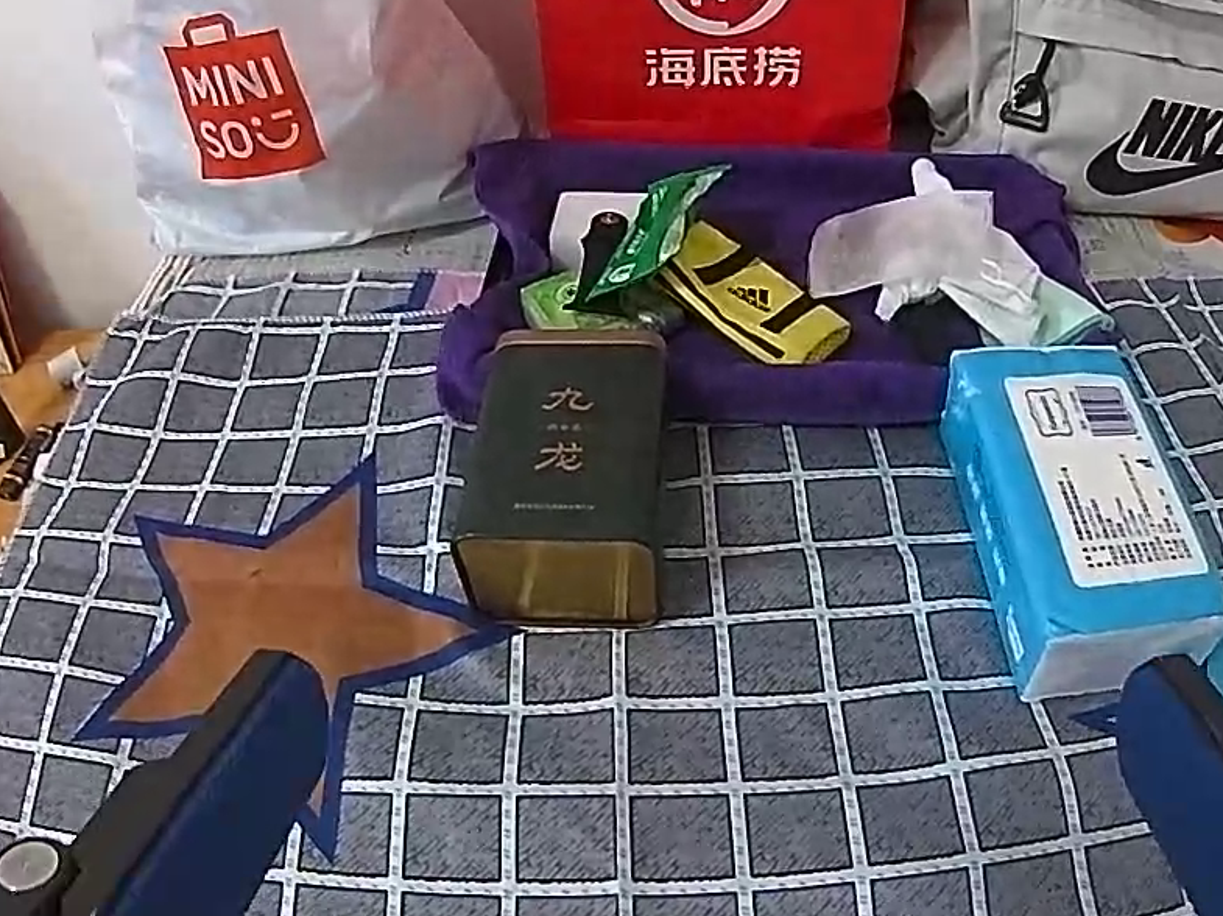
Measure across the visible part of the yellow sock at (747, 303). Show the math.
Physical size ≈ 9.8 cm
Edges: (674, 252), (826, 359)
Size in pixels = √((826 - 674)² + (359 - 252)²) = 186 px
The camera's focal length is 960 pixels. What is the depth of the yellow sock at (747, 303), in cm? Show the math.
Depth = focal length · physical size / size in pixels = 960 · 9.8 / 186 = 50.6 cm
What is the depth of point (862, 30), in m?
0.560
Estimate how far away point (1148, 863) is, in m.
0.316
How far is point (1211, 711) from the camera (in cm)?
9.3
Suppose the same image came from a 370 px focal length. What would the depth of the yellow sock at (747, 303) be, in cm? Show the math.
Depth = focal length · physical size / size in pixels = 370 · 9.8 / 186 = 19.5 cm
